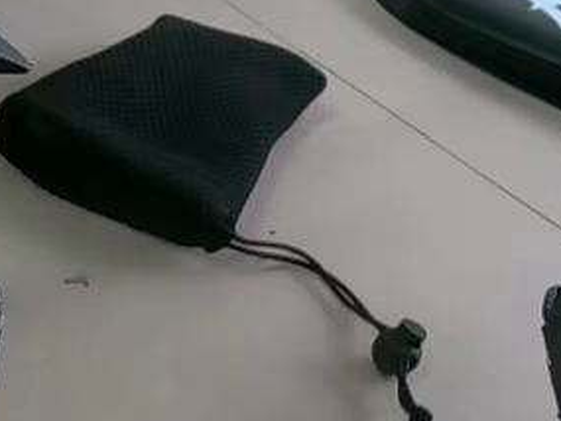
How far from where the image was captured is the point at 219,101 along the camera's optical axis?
1.093ft

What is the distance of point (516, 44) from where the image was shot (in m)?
0.445

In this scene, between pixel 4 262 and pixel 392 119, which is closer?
pixel 4 262

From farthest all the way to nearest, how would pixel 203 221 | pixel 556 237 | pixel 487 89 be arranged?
1. pixel 487 89
2. pixel 556 237
3. pixel 203 221

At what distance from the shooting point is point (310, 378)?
249mm

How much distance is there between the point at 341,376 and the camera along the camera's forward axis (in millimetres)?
253

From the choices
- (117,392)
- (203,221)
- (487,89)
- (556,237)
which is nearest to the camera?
(117,392)

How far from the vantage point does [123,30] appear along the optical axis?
1.328 ft

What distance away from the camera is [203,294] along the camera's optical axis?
0.876 feet

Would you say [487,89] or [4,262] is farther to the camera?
[487,89]

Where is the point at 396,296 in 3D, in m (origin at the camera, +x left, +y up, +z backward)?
(-0.042, -0.032, -0.290)

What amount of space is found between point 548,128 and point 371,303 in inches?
7.84

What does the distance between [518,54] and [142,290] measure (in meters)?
0.280

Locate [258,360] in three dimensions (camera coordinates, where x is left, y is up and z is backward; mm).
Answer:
(7, -49, -250)

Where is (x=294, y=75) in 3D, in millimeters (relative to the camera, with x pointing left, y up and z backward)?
(-6, 63, -368)

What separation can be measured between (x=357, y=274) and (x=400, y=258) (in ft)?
0.077

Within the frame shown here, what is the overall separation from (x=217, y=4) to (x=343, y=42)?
77 mm

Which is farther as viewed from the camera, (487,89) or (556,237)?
(487,89)

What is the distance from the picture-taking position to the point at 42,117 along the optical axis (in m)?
0.279

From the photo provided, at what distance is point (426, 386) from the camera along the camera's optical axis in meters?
0.258

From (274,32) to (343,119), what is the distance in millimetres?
88

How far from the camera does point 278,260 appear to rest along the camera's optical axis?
29.0 cm
